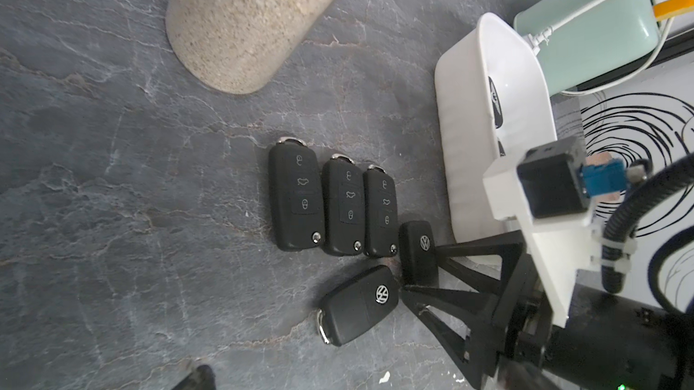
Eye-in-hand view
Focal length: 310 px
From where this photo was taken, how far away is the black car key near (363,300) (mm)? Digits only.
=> 211
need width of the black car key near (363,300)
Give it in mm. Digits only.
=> 35
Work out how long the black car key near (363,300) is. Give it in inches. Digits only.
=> 2.6
